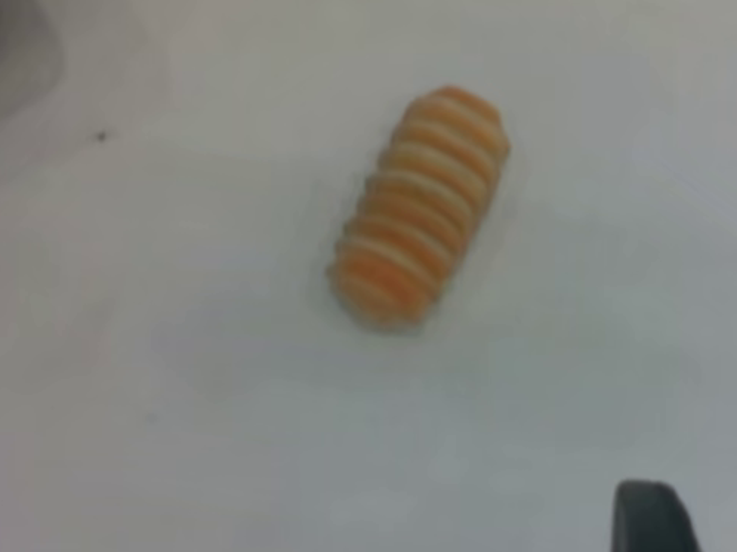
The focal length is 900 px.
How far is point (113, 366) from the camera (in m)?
0.453
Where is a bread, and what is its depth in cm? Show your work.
Pixel: (419, 207)
Edge pixels: (366, 183), (474, 235)
Span in pixels = sqrt((474 - 366)^2 + (235 - 183)^2) = 120 px
Physical span: about 6.3 cm
Distance from the camera = focal length * physical span / span in pixels = 900 * 6.3 / 120 = 47.2 cm
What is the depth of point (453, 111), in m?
0.497
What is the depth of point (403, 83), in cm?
55.1
